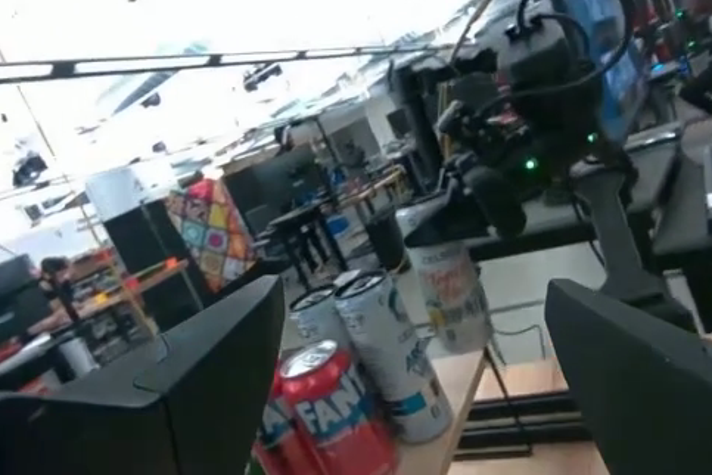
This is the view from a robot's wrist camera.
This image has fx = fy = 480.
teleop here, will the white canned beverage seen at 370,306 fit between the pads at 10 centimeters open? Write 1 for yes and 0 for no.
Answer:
1
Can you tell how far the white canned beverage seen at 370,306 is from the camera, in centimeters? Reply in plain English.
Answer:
In this image, the depth of the white canned beverage seen at 370,306 is roughly 42 centimeters.
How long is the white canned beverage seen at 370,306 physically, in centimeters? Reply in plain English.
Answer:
The span of the white canned beverage seen at 370,306 along its longest direction is 16 centimeters.
